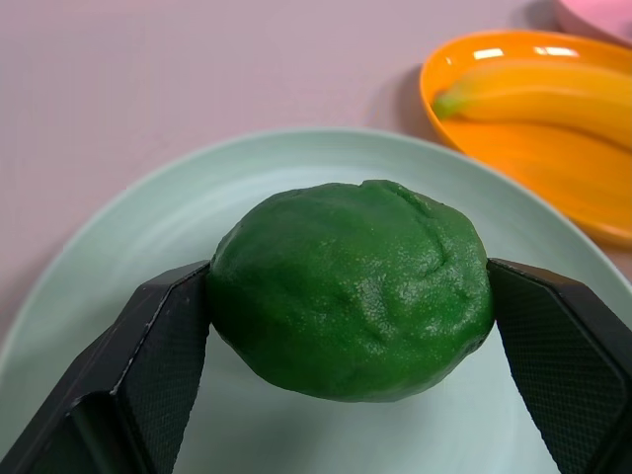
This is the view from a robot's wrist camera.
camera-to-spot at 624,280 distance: 134 millimetres.
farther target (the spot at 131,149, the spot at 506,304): The spot at 131,149.
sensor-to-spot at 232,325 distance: 87 millimetres.
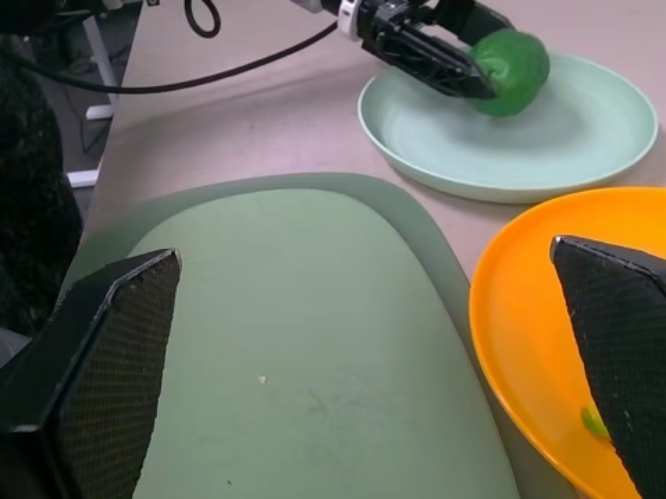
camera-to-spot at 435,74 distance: 348 millimetres.
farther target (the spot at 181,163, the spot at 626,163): The spot at 181,163.
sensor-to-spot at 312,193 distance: 337 millimetres.
